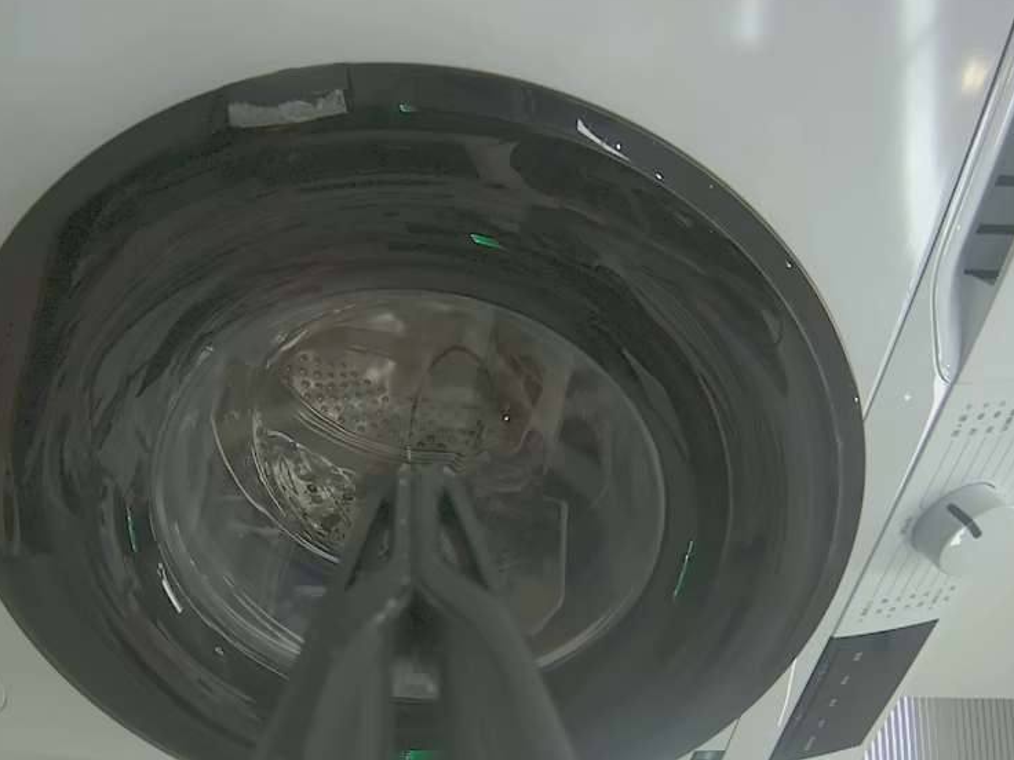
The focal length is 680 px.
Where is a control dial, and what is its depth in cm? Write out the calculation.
Pixel: (967, 521)
Endpoints: (930, 560), (996, 490)
Apparent span = √((996 − 930)² + (560 − 490)²) = 96 px
True span ≈ 5.6 cm
Depth = focal length × true span / apparent span = 680 × 5.6 / 96 = 39.7 cm
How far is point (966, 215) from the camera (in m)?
0.318
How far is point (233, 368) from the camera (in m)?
0.377
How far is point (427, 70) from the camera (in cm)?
27.8
